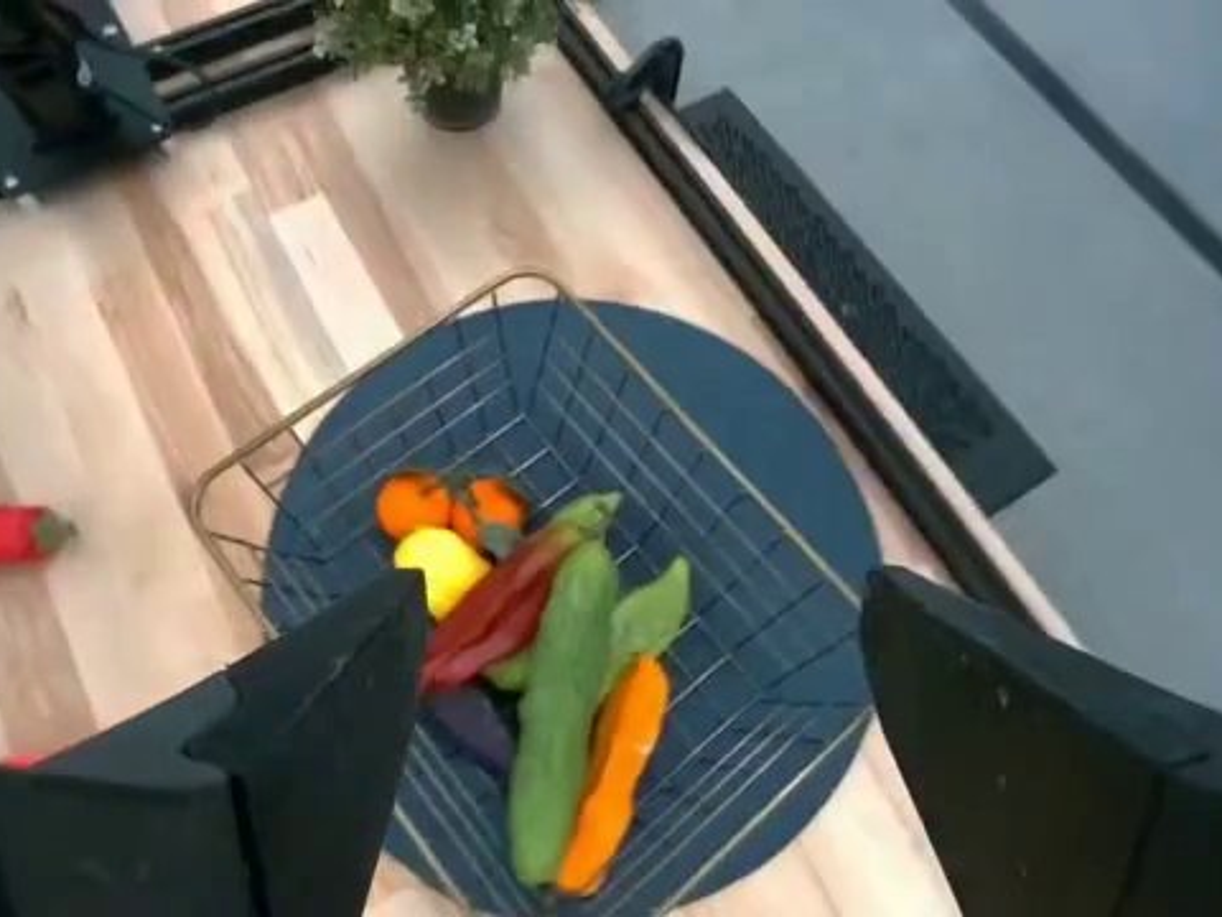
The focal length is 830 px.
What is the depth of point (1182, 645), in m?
1.358
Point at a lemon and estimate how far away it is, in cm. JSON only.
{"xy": [451, 574], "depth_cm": 45.8}
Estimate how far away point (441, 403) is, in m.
0.541
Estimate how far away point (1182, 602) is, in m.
1.387
